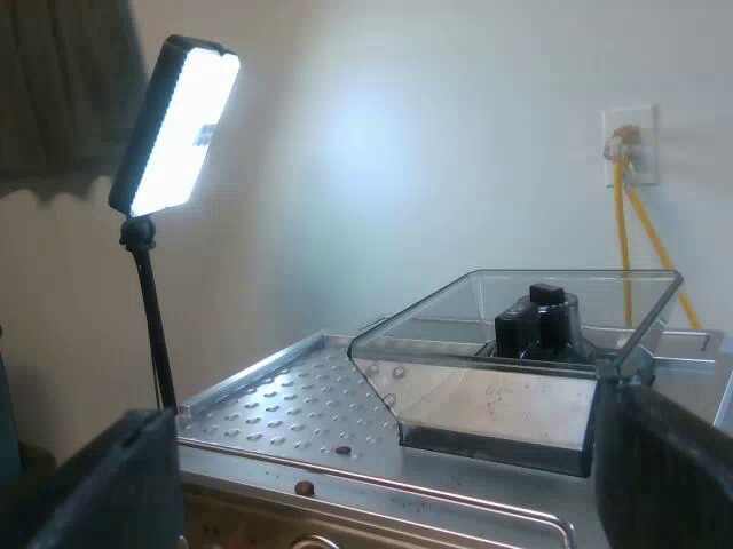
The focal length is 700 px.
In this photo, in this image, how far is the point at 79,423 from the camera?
6.659 ft

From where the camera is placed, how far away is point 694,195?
104.4 cm

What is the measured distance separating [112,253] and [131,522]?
1792 mm

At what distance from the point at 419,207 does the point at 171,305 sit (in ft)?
2.36

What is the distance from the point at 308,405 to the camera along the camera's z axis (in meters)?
0.44

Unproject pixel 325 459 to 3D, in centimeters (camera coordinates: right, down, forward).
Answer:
(-2.6, 8.8, 35.6)

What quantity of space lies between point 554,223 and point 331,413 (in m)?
0.82

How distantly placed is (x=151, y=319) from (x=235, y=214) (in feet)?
1.11

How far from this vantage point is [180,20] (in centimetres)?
145.9

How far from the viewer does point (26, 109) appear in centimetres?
177.2

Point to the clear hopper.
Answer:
(515, 366)

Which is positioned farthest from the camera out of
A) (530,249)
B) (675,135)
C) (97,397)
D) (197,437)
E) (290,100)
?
(97,397)

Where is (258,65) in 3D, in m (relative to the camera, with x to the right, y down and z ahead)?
(-0.233, -0.437, 1.387)

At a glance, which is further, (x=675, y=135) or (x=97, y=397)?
(x=97, y=397)

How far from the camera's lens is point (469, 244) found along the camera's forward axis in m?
1.24

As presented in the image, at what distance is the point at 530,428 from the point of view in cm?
31.7

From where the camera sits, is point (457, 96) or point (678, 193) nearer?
point (678, 193)

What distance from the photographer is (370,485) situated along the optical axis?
321mm

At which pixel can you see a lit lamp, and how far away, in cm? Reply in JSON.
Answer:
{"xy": [178, 126], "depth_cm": 118.1}
